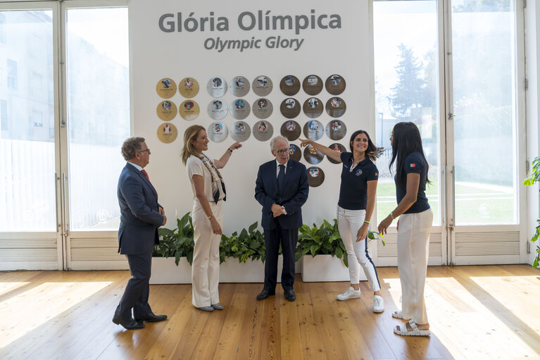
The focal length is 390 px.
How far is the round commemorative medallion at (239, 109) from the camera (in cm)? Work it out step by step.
Endpoints: (240, 98), (240, 119)
Physical span: about 25.9 cm
Span in pixels = 119 - 98 = 21 px
Depth = focal length * physical span / span in pixels = 390 * 25.9 / 21 = 481.0 cm
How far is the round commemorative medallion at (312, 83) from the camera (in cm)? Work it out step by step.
Endpoints: (302, 85), (323, 85)
Physical span: about 25.9 cm
Span in pixels = 323 - 302 = 21 px
Depth = focal length * physical span / span in pixels = 390 * 25.9 / 21 = 481.0 cm
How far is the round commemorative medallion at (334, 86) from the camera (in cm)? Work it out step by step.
Endpoints: (324, 85), (346, 85)
Physical span: about 26.3 cm
Span in pixels = 346 - 324 = 22 px
Depth = focal length * physical span / span in pixels = 390 * 26.3 / 22 = 466.2 cm
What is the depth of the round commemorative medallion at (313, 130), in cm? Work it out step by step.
Endpoints: (313, 119), (313, 140)
Physical span: about 25.7 cm
Span in pixels = 140 - 119 = 21 px
Depth = focal length * physical span / span in pixels = 390 * 25.7 / 21 = 477.3 cm
